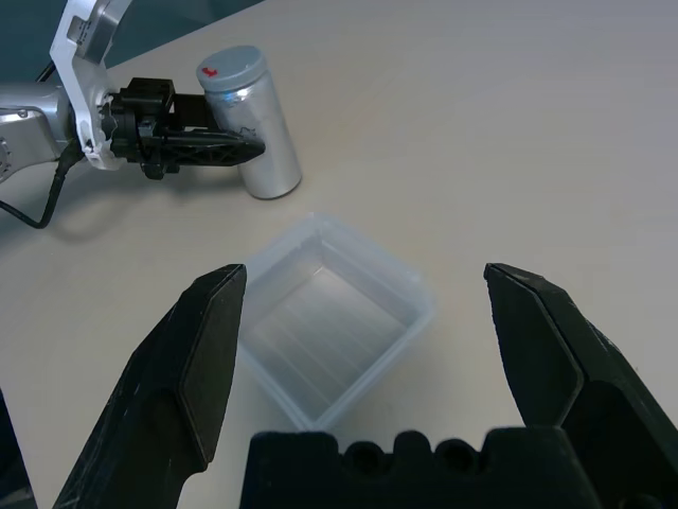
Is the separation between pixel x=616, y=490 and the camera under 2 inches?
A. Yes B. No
B. No
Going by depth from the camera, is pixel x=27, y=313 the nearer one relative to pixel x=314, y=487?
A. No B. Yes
A. No
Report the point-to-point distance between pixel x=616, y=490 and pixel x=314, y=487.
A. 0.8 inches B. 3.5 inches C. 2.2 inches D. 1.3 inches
C. 2.2 inches
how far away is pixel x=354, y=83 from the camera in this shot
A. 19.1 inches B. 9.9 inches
A. 19.1 inches
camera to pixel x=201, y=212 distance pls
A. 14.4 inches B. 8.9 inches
A. 14.4 inches
